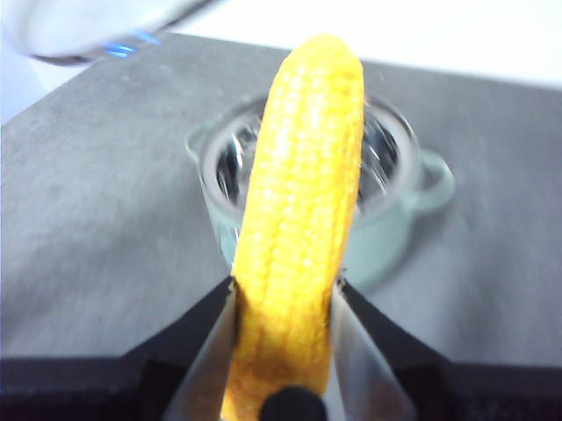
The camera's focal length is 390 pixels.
Say which is more distant from the camera: the spot at pixel (x=46, y=153) or the spot at pixel (x=255, y=283).
A) the spot at pixel (x=46, y=153)
B) the spot at pixel (x=255, y=283)

A

Measure the yellow corn at (x=303, y=202) to the spot at pixel (x=255, y=283), straight line.
A) 0.03 metres
B) 0.01 metres

A

What is the depth value of the spot at pixel (x=187, y=230)?
A) 4.46 metres
B) 0.55 metres
C) 2.22 metres
D) 1.10 metres

B

